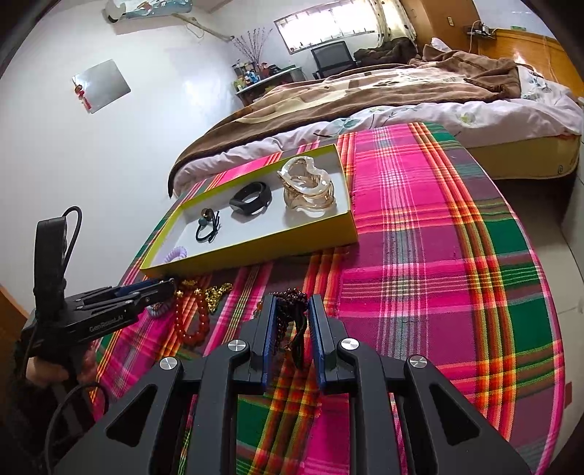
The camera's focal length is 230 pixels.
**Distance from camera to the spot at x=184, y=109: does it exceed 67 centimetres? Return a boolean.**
True

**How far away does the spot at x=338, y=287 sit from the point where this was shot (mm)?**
The camera is 165 millimetres from the spot at x=338, y=287.

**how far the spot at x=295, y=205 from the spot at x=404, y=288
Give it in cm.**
approx 14.4 centimetres

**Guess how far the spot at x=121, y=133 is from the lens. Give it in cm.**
108.0 centimetres.

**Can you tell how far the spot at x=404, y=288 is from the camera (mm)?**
I'd estimate 141 millimetres.

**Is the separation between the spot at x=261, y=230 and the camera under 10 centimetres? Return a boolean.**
False

